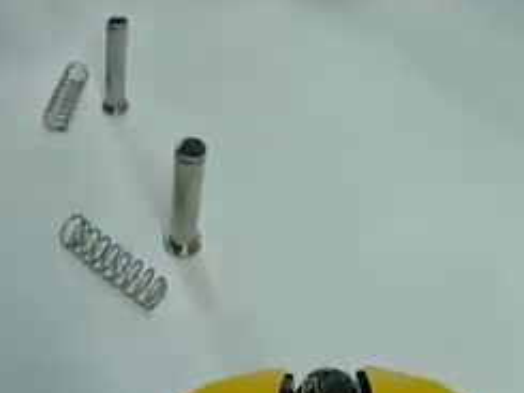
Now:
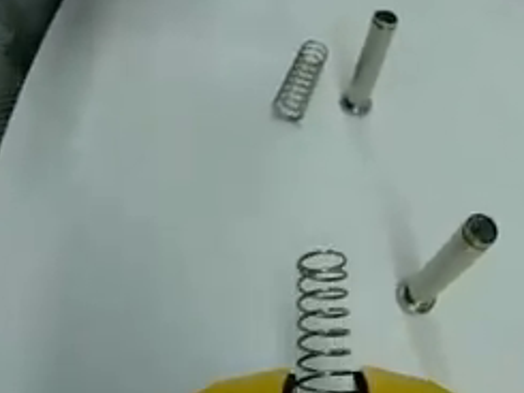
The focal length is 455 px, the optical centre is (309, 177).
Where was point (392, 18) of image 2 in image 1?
[124, 20]
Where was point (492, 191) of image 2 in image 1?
[251, 150]
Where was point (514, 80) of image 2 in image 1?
[271, 61]
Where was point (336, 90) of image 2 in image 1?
[98, 99]
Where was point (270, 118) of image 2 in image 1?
[42, 132]
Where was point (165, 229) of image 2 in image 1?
out of view
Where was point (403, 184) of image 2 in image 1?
[163, 161]
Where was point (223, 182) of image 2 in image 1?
[9, 190]
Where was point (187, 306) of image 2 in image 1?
out of view
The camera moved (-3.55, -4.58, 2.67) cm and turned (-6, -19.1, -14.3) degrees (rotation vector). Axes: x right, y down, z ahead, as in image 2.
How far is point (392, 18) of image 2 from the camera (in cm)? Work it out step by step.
In image 1: (124, 20)
Lens distortion: too large to triangulate
Depth by eye ≈ 19.5 cm
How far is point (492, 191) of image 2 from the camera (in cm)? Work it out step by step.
In image 1: (251, 150)
Lens distortion: too large to triangulate
Depth by eye ≈ 22.2 cm
